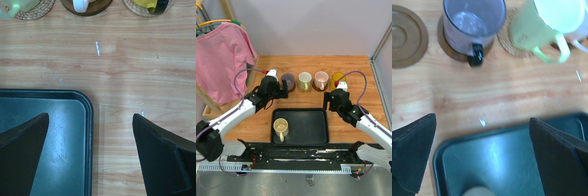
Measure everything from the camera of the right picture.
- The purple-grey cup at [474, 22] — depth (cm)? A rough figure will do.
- 29cm
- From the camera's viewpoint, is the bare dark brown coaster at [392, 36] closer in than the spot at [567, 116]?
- yes
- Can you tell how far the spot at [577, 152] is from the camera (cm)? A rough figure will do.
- 7cm
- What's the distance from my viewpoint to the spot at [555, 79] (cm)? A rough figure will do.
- 36cm
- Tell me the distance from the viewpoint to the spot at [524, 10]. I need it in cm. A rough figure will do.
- 24cm
